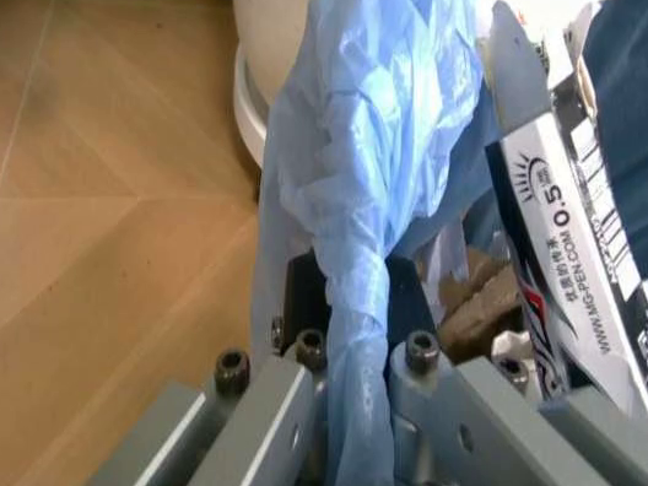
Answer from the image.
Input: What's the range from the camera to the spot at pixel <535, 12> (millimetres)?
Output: 129mm
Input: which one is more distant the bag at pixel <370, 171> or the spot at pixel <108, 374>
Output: the spot at pixel <108, 374>
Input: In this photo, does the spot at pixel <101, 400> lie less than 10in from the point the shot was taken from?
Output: no
